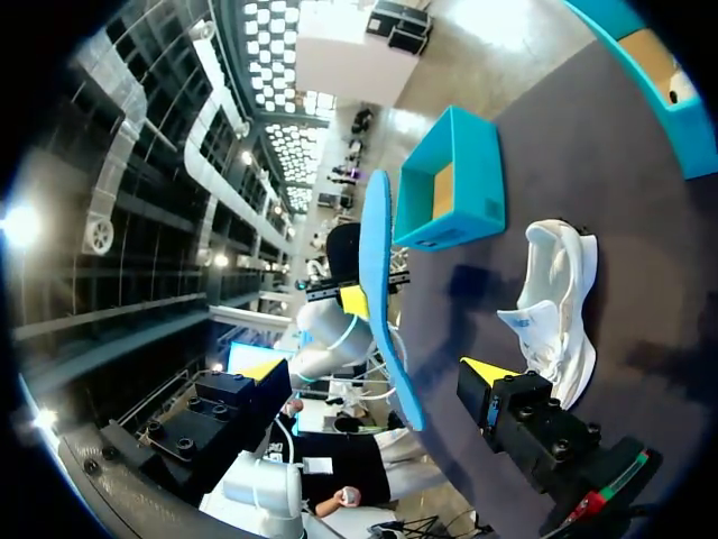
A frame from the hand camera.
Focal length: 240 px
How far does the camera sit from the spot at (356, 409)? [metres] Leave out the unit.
3.82
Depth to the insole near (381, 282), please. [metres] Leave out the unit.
0.17
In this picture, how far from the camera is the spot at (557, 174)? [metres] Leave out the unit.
0.30
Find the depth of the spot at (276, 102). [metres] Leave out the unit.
5.46
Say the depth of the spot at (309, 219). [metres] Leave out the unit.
7.55
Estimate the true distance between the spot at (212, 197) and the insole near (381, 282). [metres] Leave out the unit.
7.22
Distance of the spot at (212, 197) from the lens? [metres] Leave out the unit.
5.27
